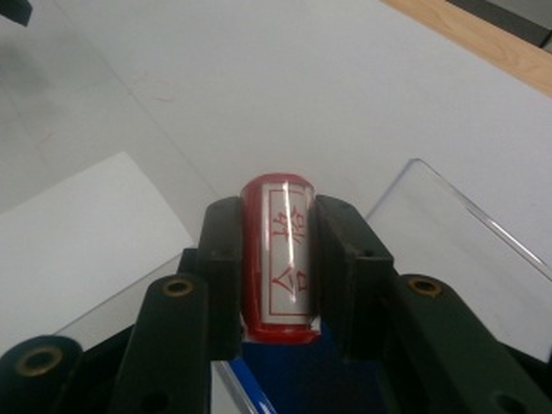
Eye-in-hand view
By my estimate, the spot at (138, 263) is 9.4 in from the camera.
In this image, the depth of the spot at (69, 109) is roughly 12.3 in.
Between the spot at (176, 100) and the spot at (326, 352), the lens is nearest to the spot at (326, 352).
Measured from the camera, the spot at (330, 102) is 13.2 in away.
The camera's distance to the spot at (140, 28) comes out to 15.0 in.
From the viewpoint of this photo, the spot at (411, 269) is 9.9 in away.
Measured in 3D, the distance from the spot at (411, 269) to the spot at (326, 352) is 3.3 in.
